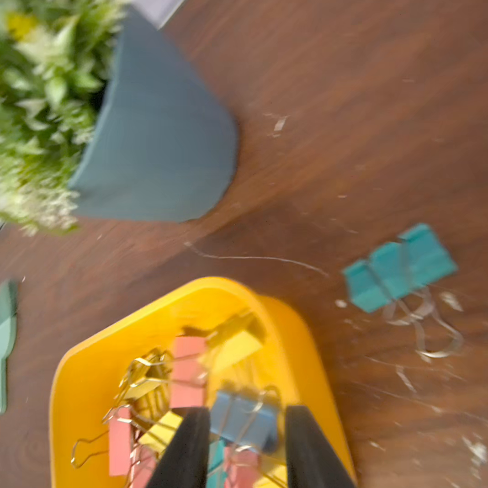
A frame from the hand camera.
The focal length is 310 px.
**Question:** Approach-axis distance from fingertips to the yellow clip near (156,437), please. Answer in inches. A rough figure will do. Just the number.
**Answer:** 4

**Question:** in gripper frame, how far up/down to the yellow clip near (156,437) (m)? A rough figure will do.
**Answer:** 0.16 down

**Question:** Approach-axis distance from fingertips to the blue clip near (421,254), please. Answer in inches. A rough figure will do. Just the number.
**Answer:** 3

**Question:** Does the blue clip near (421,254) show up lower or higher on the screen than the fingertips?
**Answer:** higher

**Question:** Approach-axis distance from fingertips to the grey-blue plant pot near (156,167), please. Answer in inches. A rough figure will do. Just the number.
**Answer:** 5

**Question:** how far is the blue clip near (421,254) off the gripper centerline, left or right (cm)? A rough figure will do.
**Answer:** 10 to the right

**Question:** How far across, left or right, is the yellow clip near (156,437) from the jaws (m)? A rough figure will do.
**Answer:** 0.07 to the left

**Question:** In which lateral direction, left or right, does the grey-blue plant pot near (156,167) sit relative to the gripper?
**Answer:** left

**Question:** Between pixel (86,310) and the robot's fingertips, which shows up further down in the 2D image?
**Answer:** the robot's fingertips

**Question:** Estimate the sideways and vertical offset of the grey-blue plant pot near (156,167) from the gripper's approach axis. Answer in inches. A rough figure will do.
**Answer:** 2 to the left, 2 up

